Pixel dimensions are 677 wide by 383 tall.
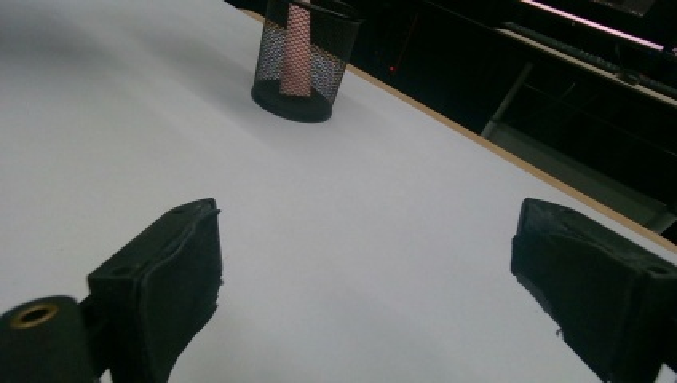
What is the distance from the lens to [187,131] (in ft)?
0.841

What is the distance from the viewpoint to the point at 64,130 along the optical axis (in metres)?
0.215

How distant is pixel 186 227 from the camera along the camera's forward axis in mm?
73

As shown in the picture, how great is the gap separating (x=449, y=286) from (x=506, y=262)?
6.7 cm

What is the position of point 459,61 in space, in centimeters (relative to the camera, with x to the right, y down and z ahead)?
(58.1, -62.2, 165.5)

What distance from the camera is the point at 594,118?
1439mm

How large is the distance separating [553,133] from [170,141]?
1.709m

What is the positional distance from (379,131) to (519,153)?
1.504 metres

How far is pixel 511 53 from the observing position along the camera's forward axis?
3.293 ft

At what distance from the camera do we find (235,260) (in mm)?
178

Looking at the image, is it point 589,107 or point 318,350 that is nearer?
point 318,350

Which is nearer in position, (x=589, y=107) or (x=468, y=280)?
(x=468, y=280)

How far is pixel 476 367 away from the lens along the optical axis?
0.560ft

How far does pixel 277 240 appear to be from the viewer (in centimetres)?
19.8

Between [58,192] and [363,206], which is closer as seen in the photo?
[58,192]

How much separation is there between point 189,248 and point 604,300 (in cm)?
8.4

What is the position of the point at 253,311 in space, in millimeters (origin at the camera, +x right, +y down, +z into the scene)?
(-39, 55, 159)
